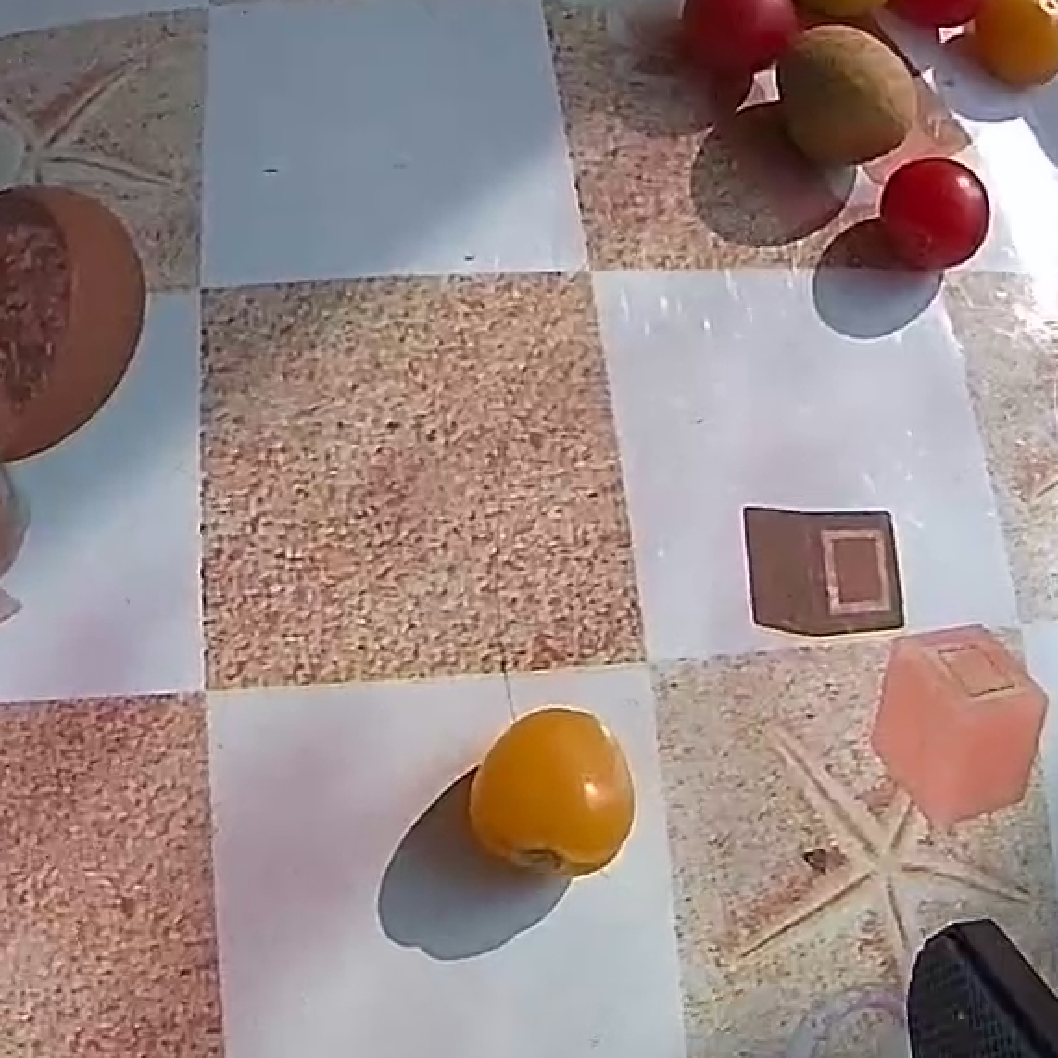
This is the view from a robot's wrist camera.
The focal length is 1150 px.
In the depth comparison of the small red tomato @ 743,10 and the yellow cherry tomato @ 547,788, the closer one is the yellow cherry tomato.
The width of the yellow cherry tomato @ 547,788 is 0.021 m.
